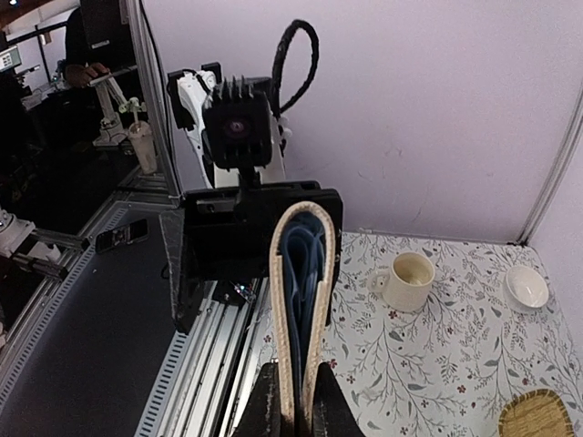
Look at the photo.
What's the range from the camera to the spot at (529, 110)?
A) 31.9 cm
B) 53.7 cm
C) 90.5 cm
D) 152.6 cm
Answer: B
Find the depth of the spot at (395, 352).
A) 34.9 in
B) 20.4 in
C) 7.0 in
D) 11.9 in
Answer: B
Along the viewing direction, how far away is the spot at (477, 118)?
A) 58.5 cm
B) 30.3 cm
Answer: A
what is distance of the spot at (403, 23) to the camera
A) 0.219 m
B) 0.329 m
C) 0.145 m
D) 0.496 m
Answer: D
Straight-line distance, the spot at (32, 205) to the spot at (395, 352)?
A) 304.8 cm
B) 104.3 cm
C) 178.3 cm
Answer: A
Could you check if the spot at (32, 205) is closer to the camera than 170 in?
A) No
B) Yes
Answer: B
